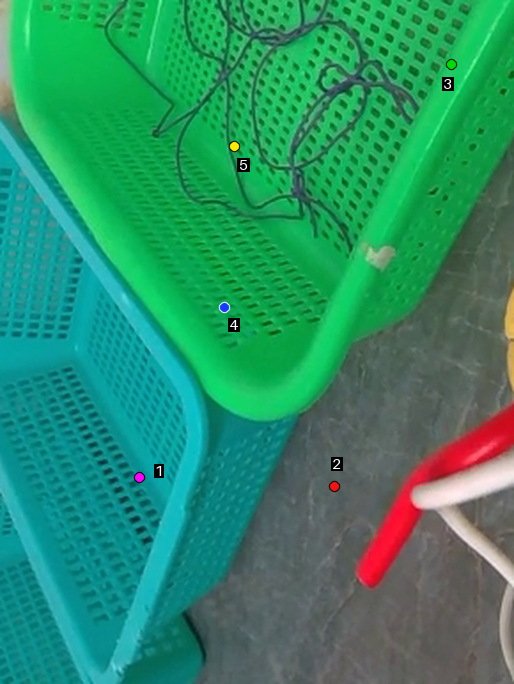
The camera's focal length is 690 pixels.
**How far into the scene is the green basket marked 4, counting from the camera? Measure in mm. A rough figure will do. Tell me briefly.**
Roughly 351 millimetres from the viewpoint.

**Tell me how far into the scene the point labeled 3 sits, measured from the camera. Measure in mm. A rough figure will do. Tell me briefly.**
About 200 millimetres from the camera.

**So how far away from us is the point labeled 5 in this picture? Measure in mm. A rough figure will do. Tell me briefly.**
About 437 millimetres from the camera.

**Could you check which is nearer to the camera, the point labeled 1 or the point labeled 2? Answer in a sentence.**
It's the point labeled 2.

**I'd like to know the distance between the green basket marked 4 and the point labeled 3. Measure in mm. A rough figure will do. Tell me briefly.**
180 millimetres

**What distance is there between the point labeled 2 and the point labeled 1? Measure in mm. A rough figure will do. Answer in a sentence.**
That's roughly 223 millimetres.

